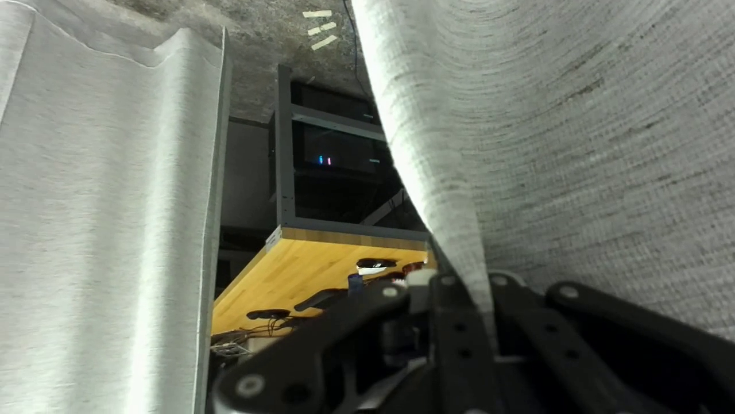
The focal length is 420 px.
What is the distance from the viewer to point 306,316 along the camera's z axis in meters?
2.943

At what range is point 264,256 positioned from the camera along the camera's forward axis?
1.722 metres

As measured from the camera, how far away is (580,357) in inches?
3.42

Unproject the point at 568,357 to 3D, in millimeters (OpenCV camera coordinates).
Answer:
(41, 31, 87)

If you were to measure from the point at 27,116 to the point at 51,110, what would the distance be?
69mm

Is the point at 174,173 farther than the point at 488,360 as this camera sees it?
Yes

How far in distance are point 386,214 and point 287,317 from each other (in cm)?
99.7

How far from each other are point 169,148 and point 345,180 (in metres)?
0.805

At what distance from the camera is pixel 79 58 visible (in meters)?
1.479

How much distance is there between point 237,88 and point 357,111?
0.584 metres

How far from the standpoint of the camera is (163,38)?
5.583 feet

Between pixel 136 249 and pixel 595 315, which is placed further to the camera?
pixel 136 249

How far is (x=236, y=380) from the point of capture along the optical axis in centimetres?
8.7

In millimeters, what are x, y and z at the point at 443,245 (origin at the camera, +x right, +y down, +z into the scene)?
(24, 12, 135)

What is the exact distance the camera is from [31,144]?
1265mm

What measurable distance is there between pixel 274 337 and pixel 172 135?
8.466 ft

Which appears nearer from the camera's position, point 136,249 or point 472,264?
point 472,264

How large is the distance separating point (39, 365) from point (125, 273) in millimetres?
288

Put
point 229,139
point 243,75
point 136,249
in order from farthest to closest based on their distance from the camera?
point 229,139 > point 243,75 > point 136,249

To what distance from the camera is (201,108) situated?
4.895 ft

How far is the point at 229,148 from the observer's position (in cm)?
247.4

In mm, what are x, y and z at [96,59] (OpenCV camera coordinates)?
(-971, -532, 1511)

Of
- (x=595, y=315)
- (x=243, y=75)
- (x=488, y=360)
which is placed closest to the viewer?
(x=488, y=360)
